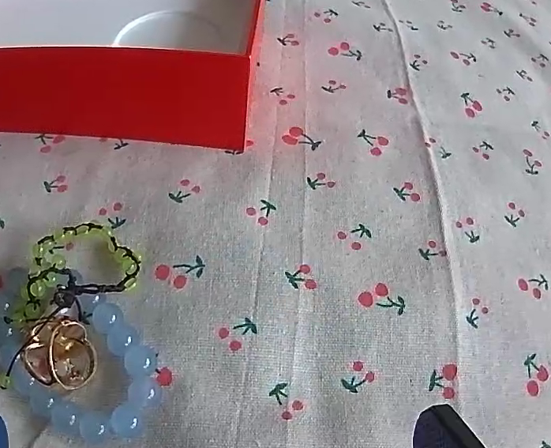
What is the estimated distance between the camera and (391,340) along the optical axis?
179mm

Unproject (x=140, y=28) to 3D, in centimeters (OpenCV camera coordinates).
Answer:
(-6.2, -9.6, 21.7)

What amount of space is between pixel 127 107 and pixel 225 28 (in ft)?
0.19

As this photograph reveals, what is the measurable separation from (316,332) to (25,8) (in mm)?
219

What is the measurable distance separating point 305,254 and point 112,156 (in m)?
0.10

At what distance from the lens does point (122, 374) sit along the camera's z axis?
16.2cm

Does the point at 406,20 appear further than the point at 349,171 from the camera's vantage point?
Yes

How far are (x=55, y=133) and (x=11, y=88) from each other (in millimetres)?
35

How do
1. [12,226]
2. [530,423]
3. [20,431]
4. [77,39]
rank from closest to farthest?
[20,431]
[530,423]
[12,226]
[77,39]

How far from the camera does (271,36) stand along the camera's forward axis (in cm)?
27.0

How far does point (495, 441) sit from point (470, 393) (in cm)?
2.2

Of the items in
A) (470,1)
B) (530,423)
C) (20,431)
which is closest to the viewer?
(20,431)

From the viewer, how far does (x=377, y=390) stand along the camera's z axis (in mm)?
168

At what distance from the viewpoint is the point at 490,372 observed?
17.8cm

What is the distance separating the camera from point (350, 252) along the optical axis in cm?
19.8

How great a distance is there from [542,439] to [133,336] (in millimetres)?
170

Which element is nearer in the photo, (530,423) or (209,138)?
(530,423)

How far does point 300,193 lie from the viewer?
210mm

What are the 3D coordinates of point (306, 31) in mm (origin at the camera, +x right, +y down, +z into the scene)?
(21, -114, 272)

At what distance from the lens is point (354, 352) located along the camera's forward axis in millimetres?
175

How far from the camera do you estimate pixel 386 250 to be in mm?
201

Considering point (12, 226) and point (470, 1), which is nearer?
point (12, 226)

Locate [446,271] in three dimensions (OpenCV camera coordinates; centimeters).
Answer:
(7.3, 1.9, 19.8)
